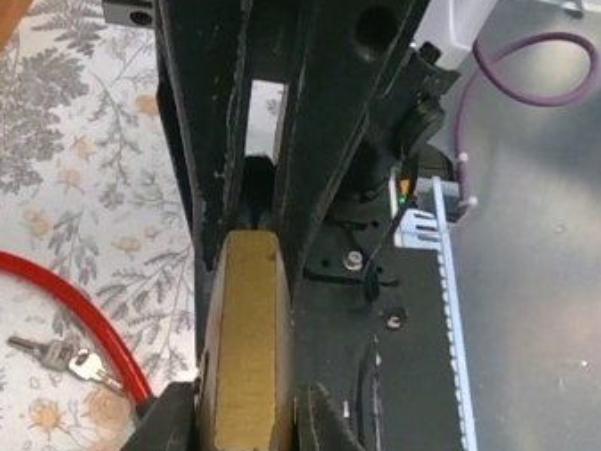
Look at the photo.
**depth from camera for the point at (566, 316)**
595 mm

**depth from camera for the point at (9, 143)**
551 mm

**depth from camera for the point at (537, 377)**
557 mm

**depth from camera for the point at (198, 72)**
145 mm

**depth from camera for the point at (296, 403)**
125 mm

**depth from camera for the point at (136, 364)**
480 mm

**Kindly provide the distance between the point at (537, 377) and the point at (136, 364).**
287 mm

